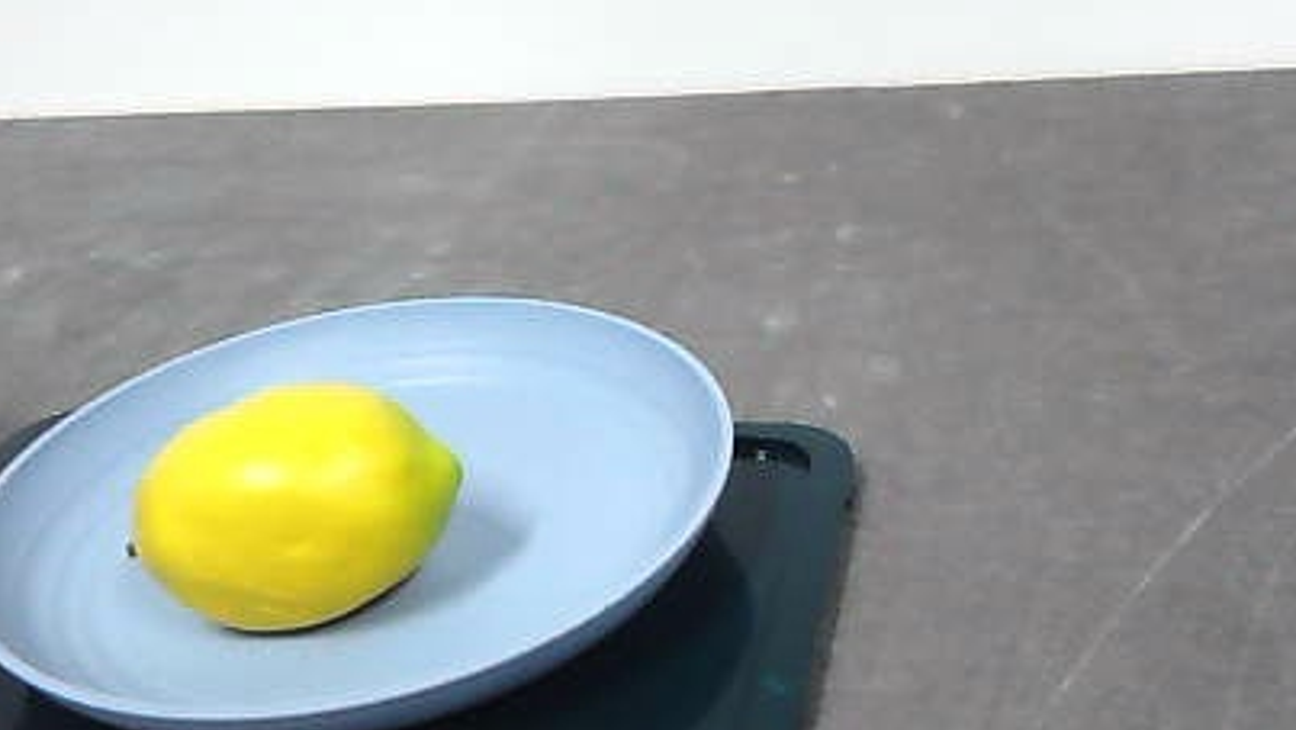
### Am I right that the lemon at pixel column 287, row 506 is wider than 10 centimeters? True or false?
false

### Checking: how far is the lemon at pixel column 287, row 506 from my camera right now, in cm? Tell me briefly.
Measured from the camera, the lemon at pixel column 287, row 506 is 33.5 centimeters away.

